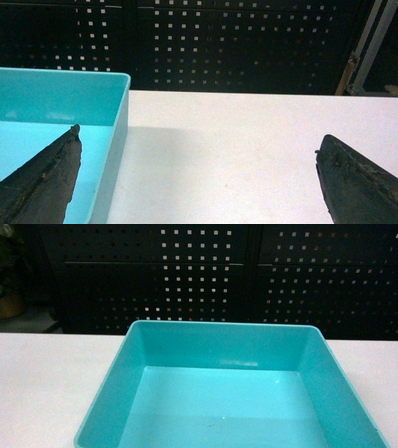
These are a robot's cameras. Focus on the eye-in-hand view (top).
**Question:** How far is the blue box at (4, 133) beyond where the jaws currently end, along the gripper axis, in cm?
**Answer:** It's 25.9 cm.

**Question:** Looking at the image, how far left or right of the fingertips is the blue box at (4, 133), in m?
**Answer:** I'd say 0.280 m left.

